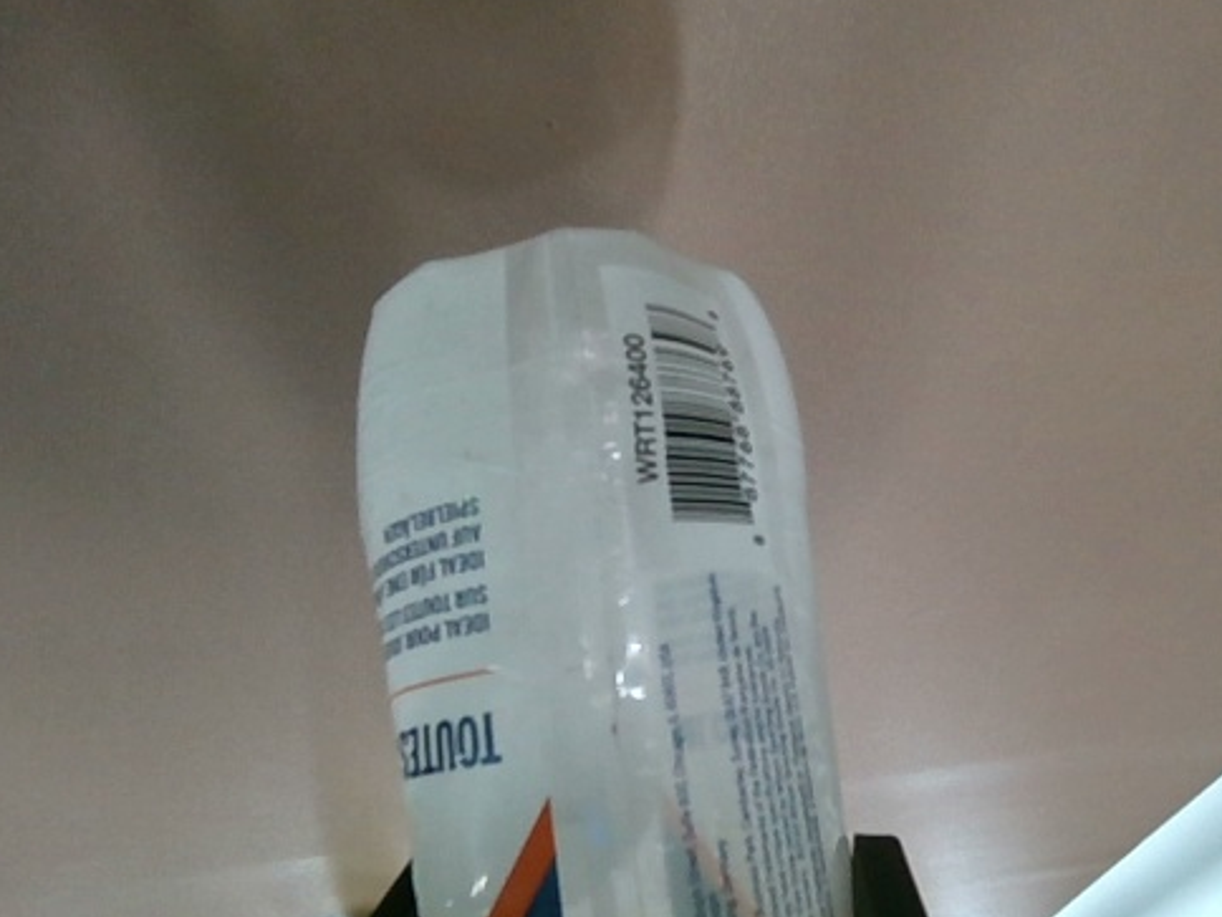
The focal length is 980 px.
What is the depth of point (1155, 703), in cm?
50.1
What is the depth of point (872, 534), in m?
0.328
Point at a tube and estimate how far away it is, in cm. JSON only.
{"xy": [592, 660], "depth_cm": 11.3}
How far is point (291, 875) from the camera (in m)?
0.455
